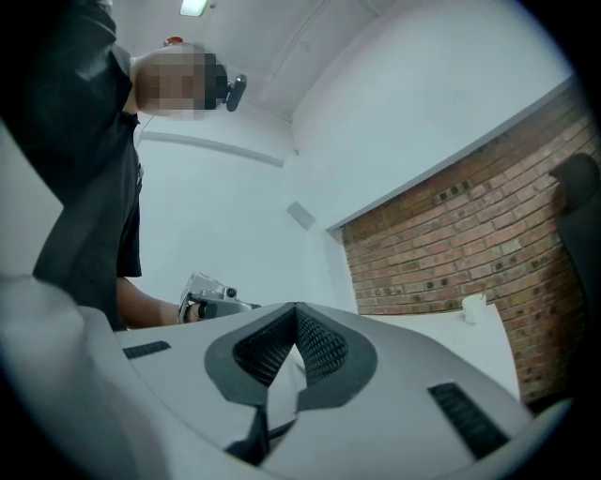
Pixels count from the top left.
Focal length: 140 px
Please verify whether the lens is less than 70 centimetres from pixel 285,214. nope
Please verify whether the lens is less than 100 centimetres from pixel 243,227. yep
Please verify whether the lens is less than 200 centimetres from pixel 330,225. yep
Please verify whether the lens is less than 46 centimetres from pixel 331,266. nope
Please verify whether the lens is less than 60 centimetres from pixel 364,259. nope
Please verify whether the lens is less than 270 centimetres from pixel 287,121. yep
